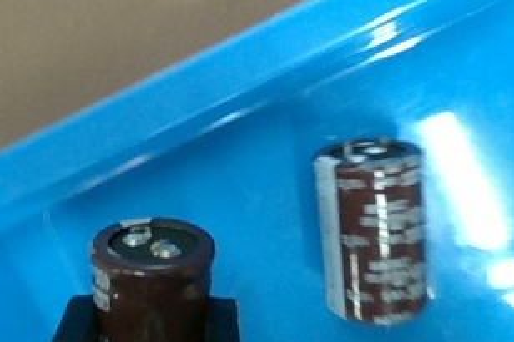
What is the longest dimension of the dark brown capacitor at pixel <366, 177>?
5.1 centimetres

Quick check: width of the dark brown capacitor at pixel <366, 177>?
2.7 centimetres

